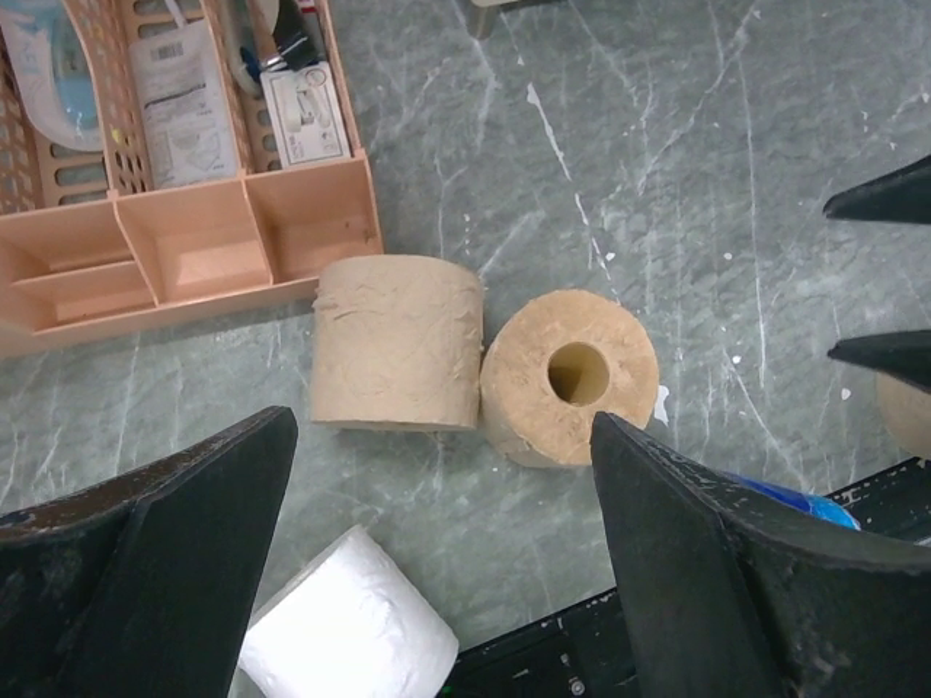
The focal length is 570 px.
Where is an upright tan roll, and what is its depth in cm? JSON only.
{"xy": [570, 378], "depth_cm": 40.3}
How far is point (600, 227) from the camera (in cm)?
50.0
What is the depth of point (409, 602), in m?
0.350
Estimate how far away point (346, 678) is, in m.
0.315
